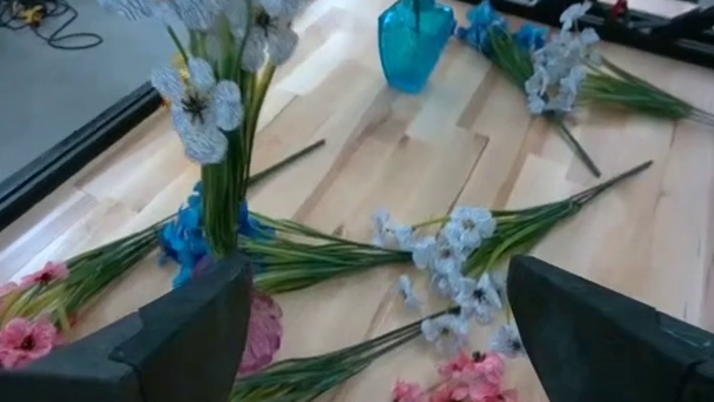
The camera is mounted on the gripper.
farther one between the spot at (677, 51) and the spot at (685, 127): spot at (677, 51)
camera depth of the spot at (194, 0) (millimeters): 141
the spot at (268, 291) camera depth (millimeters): 371
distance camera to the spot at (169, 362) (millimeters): 66
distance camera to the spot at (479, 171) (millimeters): 474
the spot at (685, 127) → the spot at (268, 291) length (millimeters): 509
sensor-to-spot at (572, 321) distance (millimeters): 83
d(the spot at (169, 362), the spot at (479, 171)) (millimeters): 440
